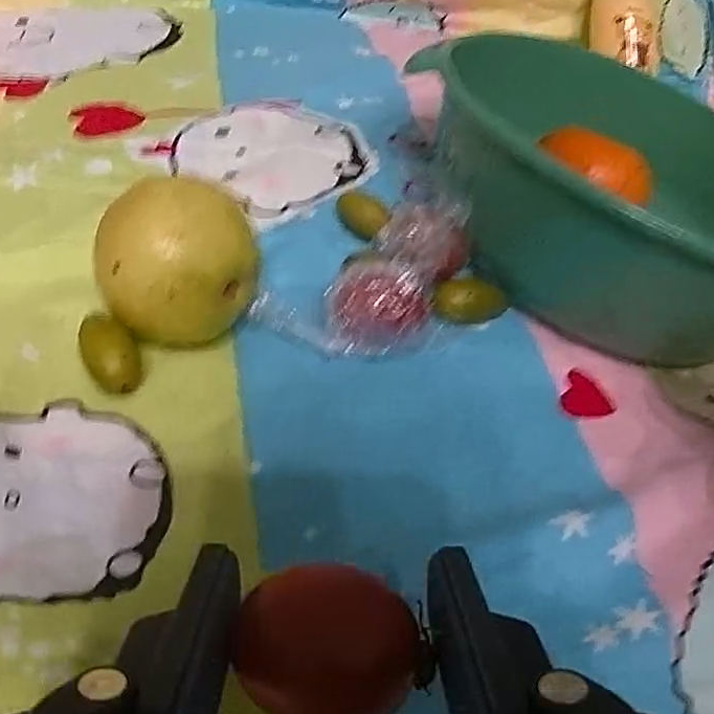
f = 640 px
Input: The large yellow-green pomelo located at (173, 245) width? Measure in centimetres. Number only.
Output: 5.3
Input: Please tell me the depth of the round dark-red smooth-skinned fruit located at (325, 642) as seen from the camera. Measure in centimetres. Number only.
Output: 10.0
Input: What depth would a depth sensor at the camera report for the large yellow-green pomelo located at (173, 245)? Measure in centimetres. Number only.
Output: 18.6
